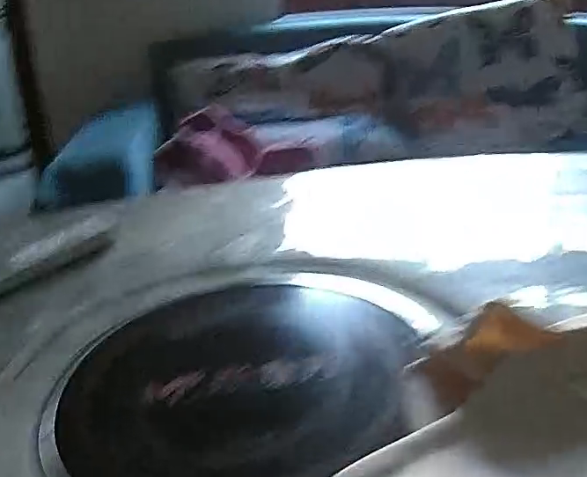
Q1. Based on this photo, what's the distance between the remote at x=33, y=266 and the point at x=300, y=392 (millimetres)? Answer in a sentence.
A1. As the crow flies, the remote at x=33, y=266 to the point at x=300, y=392 is 273 mm.

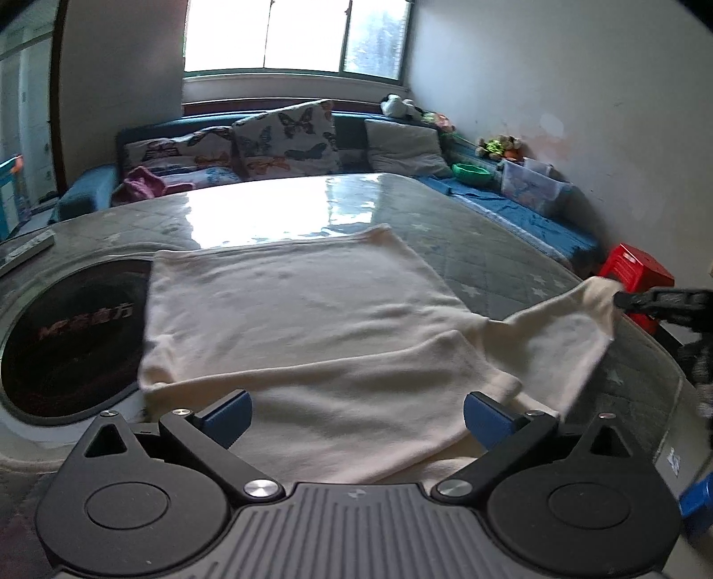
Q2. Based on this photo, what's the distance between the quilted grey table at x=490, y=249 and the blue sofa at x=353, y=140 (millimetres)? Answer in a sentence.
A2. As the crow flies, the quilted grey table at x=490, y=249 to the blue sofa at x=353, y=140 is 1862 mm.

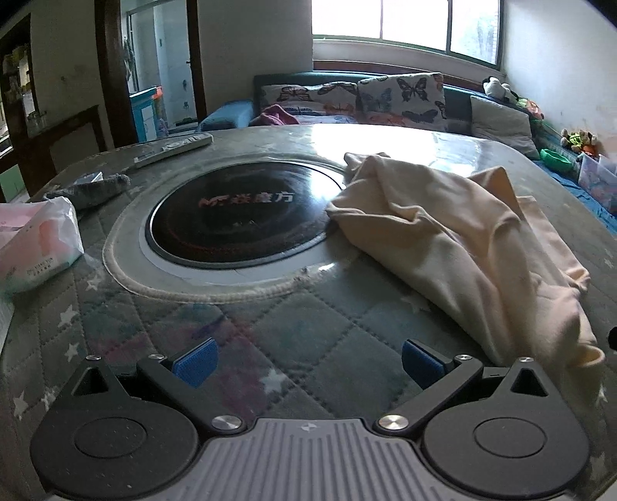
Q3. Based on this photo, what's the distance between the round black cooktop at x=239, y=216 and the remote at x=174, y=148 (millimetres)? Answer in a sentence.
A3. As the crow flies, the round black cooktop at x=239, y=216 to the remote at x=174, y=148 is 280 mm.

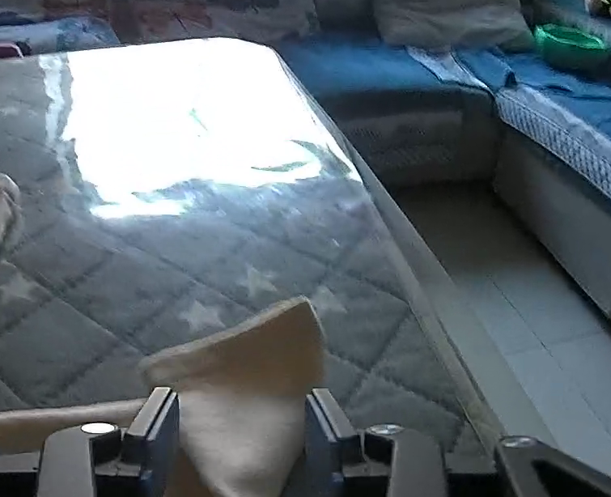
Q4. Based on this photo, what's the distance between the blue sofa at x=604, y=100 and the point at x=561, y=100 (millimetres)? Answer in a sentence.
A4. As the crow flies, the blue sofa at x=604, y=100 to the point at x=561, y=100 is 189 mm.

